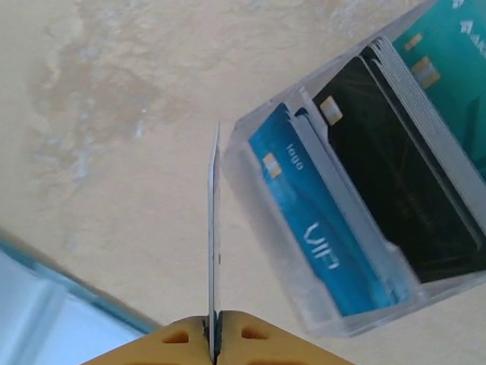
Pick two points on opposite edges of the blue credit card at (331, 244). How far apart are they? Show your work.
True size ≈ 8.9 cm
Edge pixels: (263, 125), (369, 311)
Size in the image = √((369 − 263)² + (311 − 125)²) = 214 px
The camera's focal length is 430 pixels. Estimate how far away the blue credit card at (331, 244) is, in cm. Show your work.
Depth = focal length × true size ÷ size in the image = 430 × 8.9 ÷ 214 = 17.9 cm
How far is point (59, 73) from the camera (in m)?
0.272
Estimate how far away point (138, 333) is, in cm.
22.8
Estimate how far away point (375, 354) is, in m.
0.208
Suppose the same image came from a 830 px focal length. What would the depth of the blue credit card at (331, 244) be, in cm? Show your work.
Depth = focal length × true size ÷ size in the image = 830 × 8.9 ÷ 214 = 34.5 cm
